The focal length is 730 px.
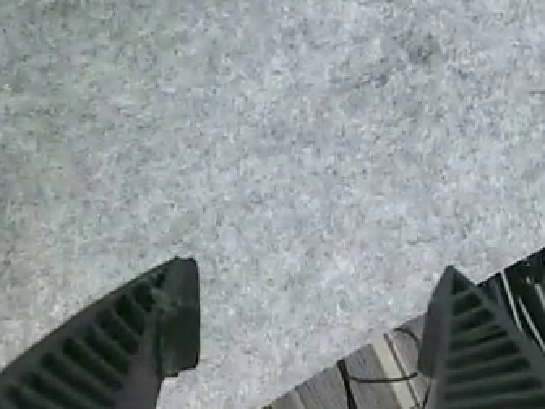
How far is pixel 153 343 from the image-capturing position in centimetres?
11.5

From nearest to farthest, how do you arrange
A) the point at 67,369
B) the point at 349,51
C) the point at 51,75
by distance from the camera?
the point at 67,369 < the point at 51,75 < the point at 349,51

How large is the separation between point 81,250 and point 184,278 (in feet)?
0.496

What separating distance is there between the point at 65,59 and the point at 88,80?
11 mm

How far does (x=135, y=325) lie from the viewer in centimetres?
11.6

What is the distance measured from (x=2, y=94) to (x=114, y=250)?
6.9cm

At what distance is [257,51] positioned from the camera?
268mm

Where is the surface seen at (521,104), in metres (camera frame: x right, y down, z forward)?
(0.102, -0.041, 0.303)

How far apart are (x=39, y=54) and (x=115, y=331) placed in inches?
6.40

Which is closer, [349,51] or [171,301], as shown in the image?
[171,301]

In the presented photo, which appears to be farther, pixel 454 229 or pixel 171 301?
pixel 454 229

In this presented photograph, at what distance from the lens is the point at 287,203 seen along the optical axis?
28.7 centimetres

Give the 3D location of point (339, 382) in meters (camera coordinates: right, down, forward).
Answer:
(0.117, 0.310, 1.305)

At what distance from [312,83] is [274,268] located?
0.244ft

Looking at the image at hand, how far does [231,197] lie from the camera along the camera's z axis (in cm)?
28.0

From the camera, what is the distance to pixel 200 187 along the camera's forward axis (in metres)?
0.275

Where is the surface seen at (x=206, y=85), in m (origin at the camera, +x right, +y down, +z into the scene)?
(-0.024, -0.044, 0.266)

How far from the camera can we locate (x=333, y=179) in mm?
289

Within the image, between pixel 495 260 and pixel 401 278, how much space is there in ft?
0.142

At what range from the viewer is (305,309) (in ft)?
0.986

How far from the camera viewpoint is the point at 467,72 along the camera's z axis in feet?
0.961

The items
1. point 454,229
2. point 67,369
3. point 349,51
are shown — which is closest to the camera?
point 67,369

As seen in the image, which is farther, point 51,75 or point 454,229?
point 454,229
